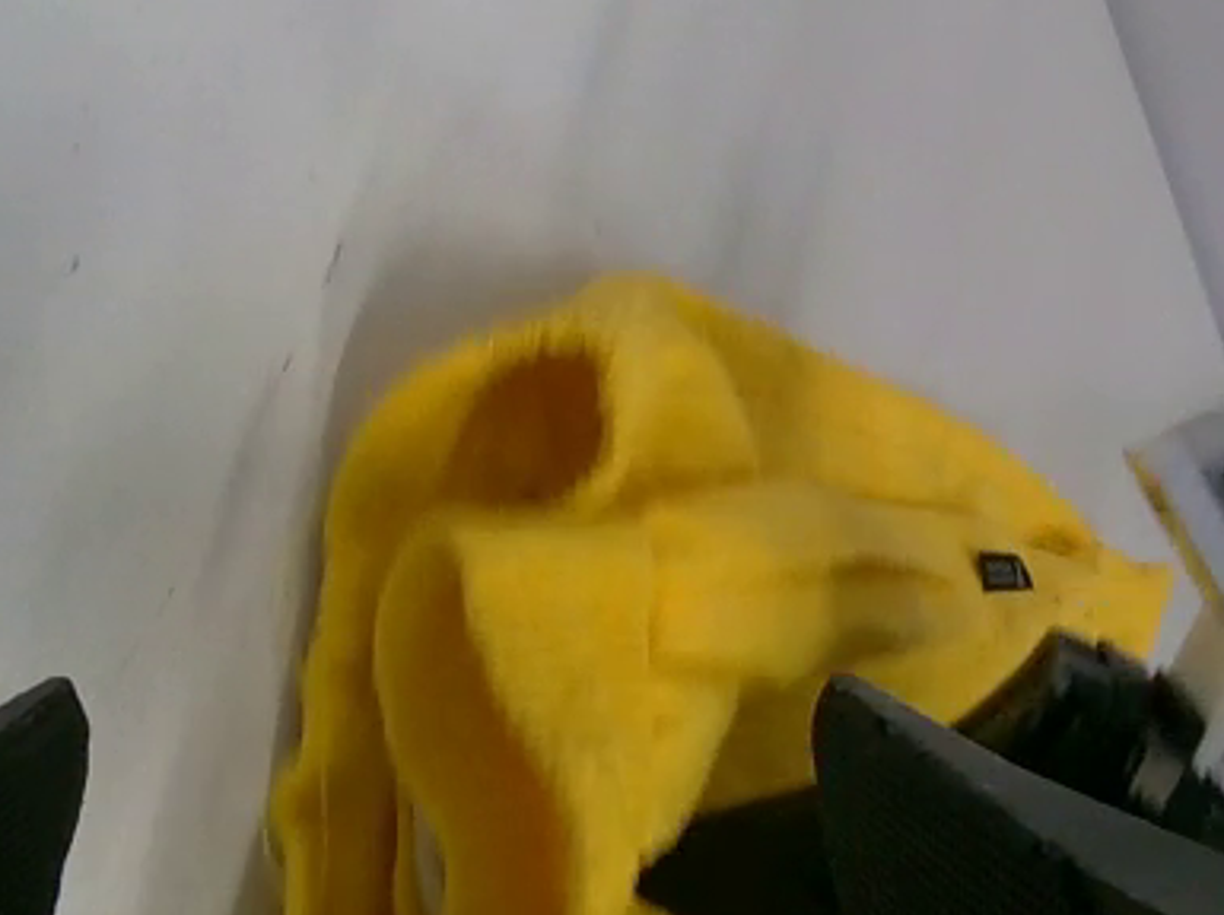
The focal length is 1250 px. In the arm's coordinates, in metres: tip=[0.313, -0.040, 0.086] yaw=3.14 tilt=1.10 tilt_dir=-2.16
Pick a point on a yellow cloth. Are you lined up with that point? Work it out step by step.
Yellow cloth: at (634, 516)
Going straight down, the gripper lands at: (83, 655)
Offset right in the image ≈ 0.098 m
Offset up in the image ≈ 0.022 m
Image right, in the arm's axes = (cos(yaw), sin(yaw)) = (cos(3.14), sin(3.14)) = (-1.000, 0.002)
Image up, in the arm's axes = (-sin(yaw), cos(yaw)) = (-0.002, -1.000)
Move = offset right × image right + offset up × image up = 0.098 × (-1.000, 0.002) + 0.022 × (-0.002, -1.000) = (-0.098, -0.022) m
Target = tip + move = (0.313, -0.040) + (-0.098, -0.022) = (0.215, -0.062) m
Length of the move = √((-0.098)² + (-0.022)²) = 0.100 m
Lined up (within 0.02 m)? 0.100 ≥ 0.02, so no
